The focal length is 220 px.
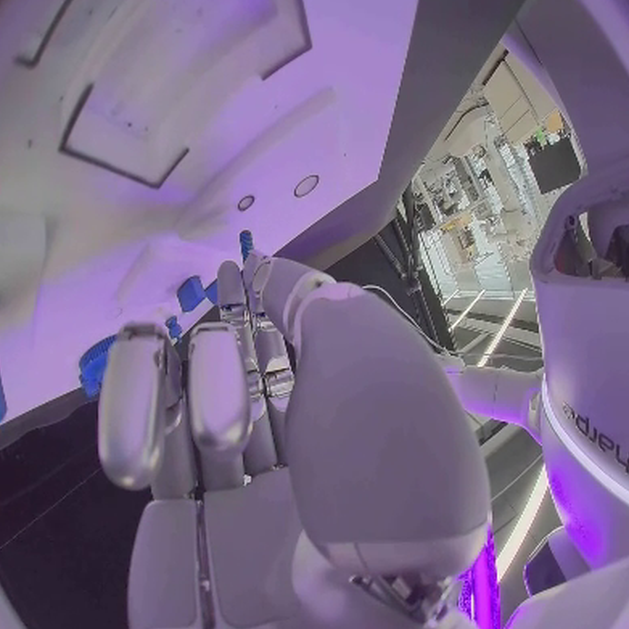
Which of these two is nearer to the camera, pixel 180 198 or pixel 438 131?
pixel 180 198

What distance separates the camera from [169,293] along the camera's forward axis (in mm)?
162

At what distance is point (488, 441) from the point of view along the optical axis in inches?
99.98

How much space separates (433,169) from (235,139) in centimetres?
337.3

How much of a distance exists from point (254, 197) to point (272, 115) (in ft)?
0.176

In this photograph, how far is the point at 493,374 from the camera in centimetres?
37.0

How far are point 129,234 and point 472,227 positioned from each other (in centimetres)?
345.5

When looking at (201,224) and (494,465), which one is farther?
(494,465)

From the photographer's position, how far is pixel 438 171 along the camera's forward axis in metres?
2.586

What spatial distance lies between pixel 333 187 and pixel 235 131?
0.131 m

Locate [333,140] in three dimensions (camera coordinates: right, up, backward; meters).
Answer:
(0.013, 0.094, -0.130)

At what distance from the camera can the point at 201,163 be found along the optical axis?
0.279 feet

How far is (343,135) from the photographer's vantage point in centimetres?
13.1

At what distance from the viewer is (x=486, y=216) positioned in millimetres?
2324

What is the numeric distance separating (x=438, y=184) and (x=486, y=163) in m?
0.887

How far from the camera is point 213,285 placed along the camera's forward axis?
20.0 centimetres

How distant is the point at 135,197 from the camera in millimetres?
74

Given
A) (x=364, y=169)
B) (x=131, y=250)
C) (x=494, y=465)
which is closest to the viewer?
(x=131, y=250)

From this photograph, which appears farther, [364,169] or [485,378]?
[485,378]

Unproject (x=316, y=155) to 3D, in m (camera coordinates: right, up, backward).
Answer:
(0.001, 0.087, -0.134)

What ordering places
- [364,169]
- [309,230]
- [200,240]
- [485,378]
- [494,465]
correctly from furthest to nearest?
[494,465] > [485,378] > [309,230] > [364,169] > [200,240]

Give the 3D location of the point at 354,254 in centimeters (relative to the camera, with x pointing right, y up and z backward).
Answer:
(12.4, 14.8, -65.8)

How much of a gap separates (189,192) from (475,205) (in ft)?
11.272
